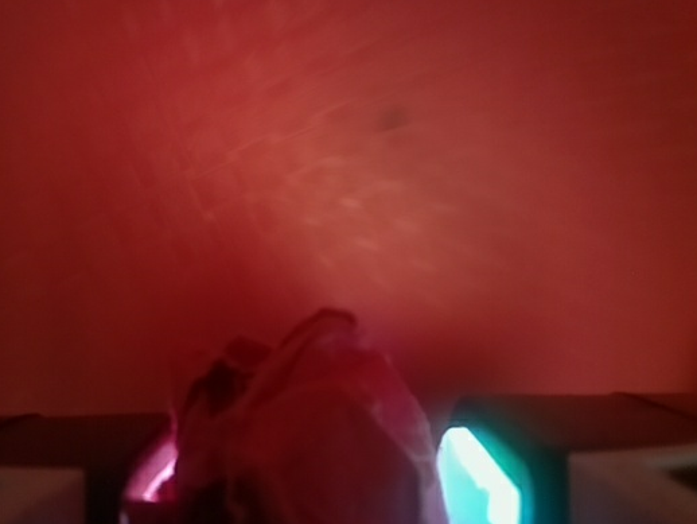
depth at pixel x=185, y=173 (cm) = 8.5
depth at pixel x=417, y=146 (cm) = 8.9
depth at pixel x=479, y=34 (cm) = 8.9
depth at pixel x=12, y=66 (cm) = 7.8
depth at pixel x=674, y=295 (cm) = 10.1
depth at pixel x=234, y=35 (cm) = 8.4
